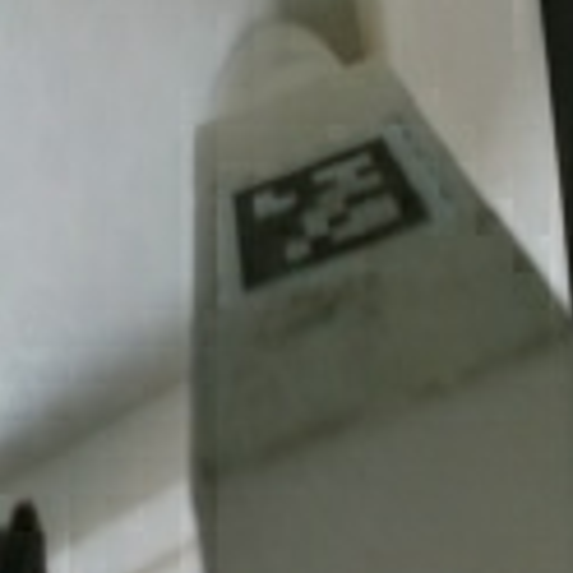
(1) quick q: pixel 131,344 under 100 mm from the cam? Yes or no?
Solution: No
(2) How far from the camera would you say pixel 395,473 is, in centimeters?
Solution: 6.2 cm
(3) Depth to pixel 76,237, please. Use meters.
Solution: 0.146 m
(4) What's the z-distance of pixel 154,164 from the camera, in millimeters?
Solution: 145 mm
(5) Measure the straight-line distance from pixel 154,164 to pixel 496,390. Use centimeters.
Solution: 9.6 cm
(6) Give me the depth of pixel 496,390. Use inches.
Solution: 2.4 in
